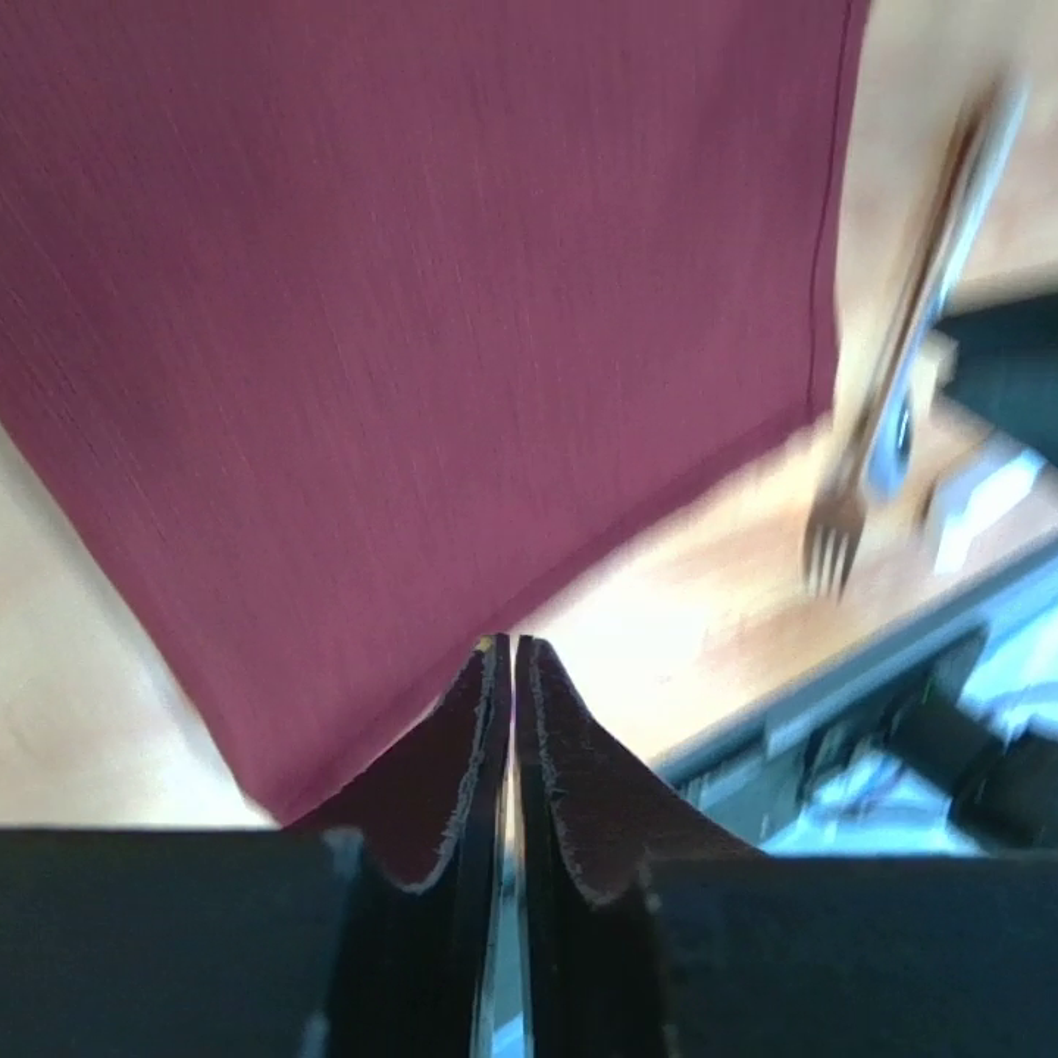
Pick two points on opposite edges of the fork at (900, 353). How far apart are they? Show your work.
True size ≈ 23.2 cm
Edges: (811, 593), (1005, 75)
Apparent size = √((1005 − 811)² + (593 − 75)²) = 553 px
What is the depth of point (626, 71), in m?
0.234
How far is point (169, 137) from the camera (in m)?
0.176
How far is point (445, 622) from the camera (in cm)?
30.2
